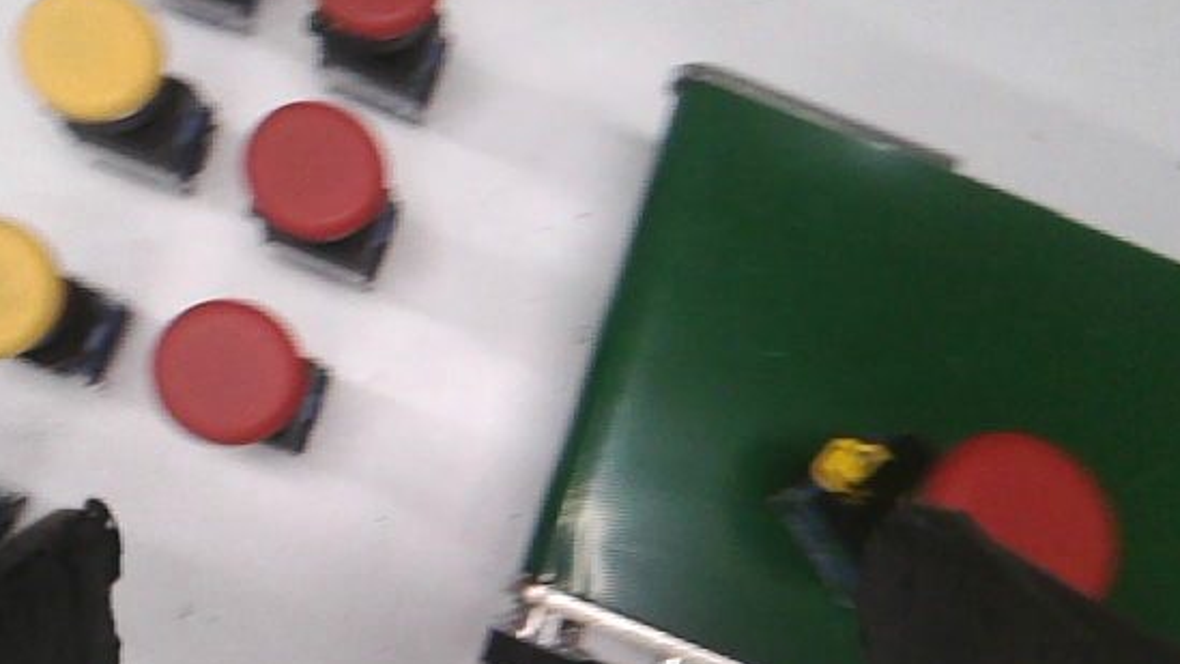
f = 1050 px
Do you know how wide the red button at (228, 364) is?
About 38 millimeters
